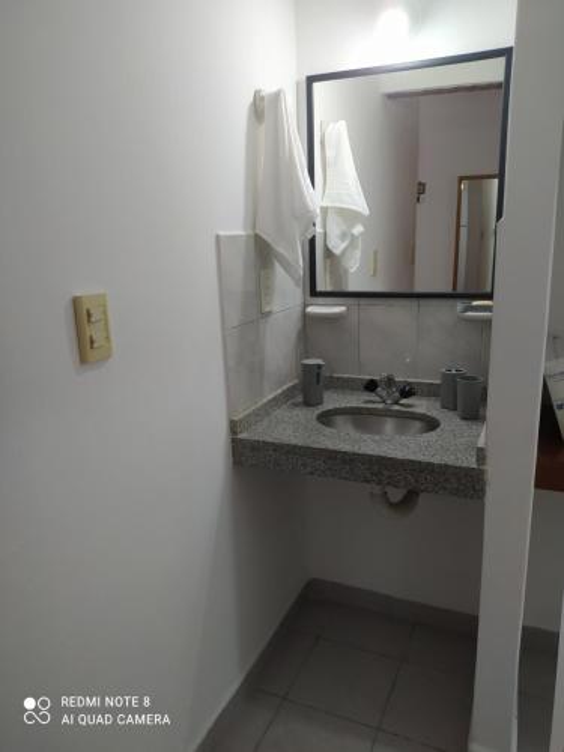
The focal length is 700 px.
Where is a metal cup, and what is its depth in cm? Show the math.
Position in the image: (470, 396)
Endpoints: (468, 420), (471, 376)
Apparent span = √((471 − 468)² + (420 − 376)²) = 44 px
Physical span ≈ 10.2 cm
Distance = focal length × physical span / apparent span = 700 × 10.2 / 44 = 162.3 cm
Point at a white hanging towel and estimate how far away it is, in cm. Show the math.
Position in the image: (285, 188)
Endpoints: (277, 90), (297, 282)
Apparent span = √((297 − 277)² + (282 − 90)²) = 193 px
Physical span ≈ 42.7 cm
Distance = focal length × physical span / apparent span = 700 × 42.7 / 193 = 154.9 cm
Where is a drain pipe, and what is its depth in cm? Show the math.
Position in the image: (393, 501)
Endpoints: (370, 497), (417, 504)
Apparent span = √((417 − 370)² + (504 − 497)²) = 48 px
Physical span ≈ 11.3 cm
Distance = focal length × physical span / apparent span = 700 × 11.3 / 48 = 164.8 cm
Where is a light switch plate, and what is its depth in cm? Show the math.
Position in the image: (92, 327)
Endpoints: (89, 295), (97, 361)
Apparent span = √((97 − 89)² + (361 − 295)²) = 66 px
Physical span ≈ 11.0 cm
Distance = focal length × physical span / apparent span = 700 × 11.0 / 66 = 116.7 cm
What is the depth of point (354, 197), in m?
1.754
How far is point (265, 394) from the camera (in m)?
1.712
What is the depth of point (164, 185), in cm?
130.1
